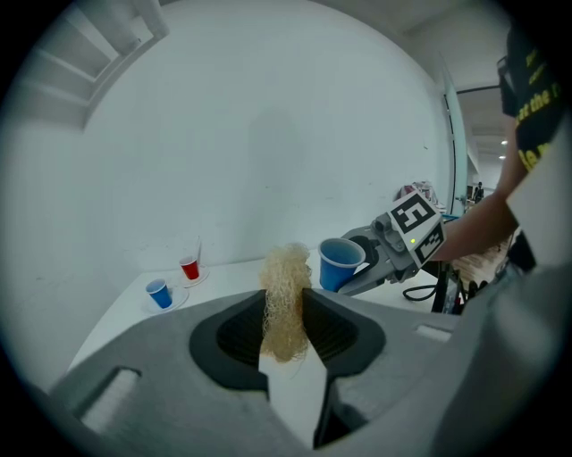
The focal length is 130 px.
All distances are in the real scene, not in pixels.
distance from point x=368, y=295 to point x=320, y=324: 39.1 cm
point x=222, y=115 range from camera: 40.2 cm
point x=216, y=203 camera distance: 49.5 cm
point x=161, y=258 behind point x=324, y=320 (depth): 41.0 cm
